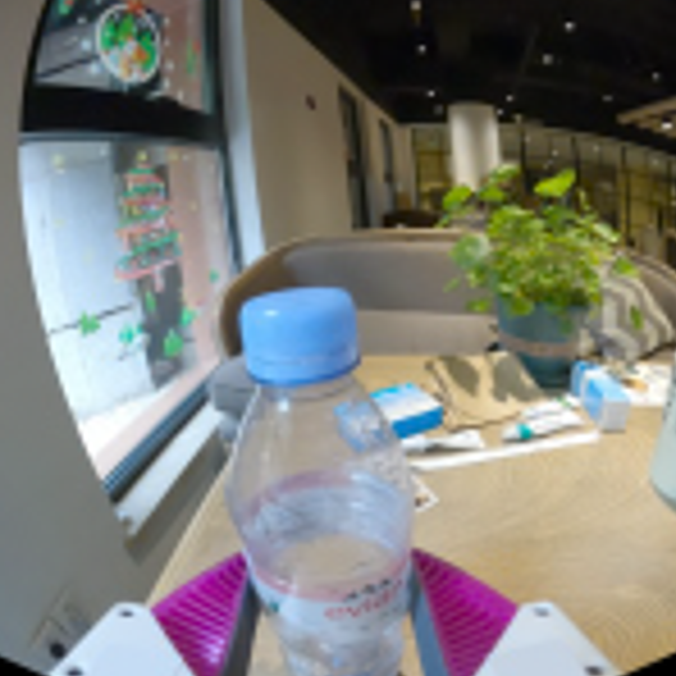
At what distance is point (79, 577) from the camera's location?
58.4 cm

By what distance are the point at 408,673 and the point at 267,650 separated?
9.1cm

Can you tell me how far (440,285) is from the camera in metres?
1.514

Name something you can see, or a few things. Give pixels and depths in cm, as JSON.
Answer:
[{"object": "bottle", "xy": [322, 509], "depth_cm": 9.0}]

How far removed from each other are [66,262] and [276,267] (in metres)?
0.837

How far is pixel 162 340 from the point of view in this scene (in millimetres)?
1261

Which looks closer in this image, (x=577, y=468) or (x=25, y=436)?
(x=577, y=468)

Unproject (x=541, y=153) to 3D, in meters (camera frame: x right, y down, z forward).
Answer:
(3.151, -3.061, 5.197)

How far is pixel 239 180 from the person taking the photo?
1692 millimetres

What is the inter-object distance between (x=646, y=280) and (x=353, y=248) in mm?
1211

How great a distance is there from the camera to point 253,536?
0.094 m

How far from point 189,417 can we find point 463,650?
1.433 meters

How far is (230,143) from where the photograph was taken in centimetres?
163.6

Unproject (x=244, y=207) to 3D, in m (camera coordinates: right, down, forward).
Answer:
(-0.422, -0.609, 1.737)

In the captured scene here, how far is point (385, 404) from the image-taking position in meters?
0.434

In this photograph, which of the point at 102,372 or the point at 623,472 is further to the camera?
the point at 102,372

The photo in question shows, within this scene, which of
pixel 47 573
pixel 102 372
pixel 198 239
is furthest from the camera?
pixel 198 239

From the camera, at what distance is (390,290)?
1547mm
